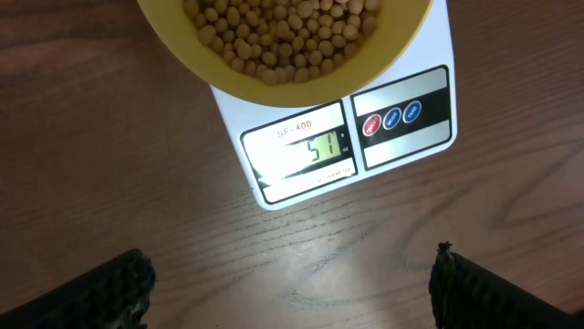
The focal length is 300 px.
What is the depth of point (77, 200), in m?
0.200
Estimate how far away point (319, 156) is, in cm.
19.8
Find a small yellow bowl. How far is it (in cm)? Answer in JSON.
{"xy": [402, 14], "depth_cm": 12.9}
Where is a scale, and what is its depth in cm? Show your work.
Pixel: (311, 149)
Edges: (237, 155), (453, 69)
Size in the image = sqrt((453 - 237)^2 + (155 - 69)^2) = 232 px
True size: about 15.1 cm
Distance = focal length * true size / size in the image = 300 * 15.1 / 232 = 19.5 cm
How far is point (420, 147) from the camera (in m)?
0.209
